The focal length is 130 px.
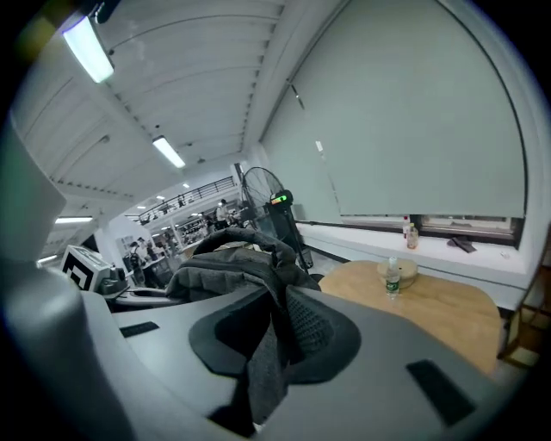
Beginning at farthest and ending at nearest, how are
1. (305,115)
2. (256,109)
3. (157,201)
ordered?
1. (157,201)
2. (256,109)
3. (305,115)

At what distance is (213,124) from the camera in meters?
2.308

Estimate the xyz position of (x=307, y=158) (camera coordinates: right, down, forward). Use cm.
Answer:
(48.6, -100.0, 194.7)

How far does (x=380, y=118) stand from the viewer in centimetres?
79.5

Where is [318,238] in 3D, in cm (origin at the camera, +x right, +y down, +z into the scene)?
(67.9, 26.9, 207.2)

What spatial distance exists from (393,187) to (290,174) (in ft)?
6.358

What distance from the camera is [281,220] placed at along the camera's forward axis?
244.8 cm

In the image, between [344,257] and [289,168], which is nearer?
[344,257]

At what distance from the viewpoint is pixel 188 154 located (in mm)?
2884

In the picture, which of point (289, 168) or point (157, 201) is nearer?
point (289, 168)

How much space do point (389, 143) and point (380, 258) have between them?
1063 millimetres

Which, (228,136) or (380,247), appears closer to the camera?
(380,247)

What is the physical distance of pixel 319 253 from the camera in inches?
90.42

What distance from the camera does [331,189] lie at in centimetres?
174.4

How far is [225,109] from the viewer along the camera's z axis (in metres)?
2.043

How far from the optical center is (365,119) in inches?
36.20

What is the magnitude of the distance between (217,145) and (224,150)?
1.288 ft

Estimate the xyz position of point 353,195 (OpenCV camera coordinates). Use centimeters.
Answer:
(92.6, -31.3, 145.2)

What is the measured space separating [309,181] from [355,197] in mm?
885

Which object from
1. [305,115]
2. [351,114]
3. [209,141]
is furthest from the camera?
[209,141]

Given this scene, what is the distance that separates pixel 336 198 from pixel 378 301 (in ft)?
4.796

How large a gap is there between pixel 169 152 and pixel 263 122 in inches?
81.23

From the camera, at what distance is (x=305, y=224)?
2814 millimetres
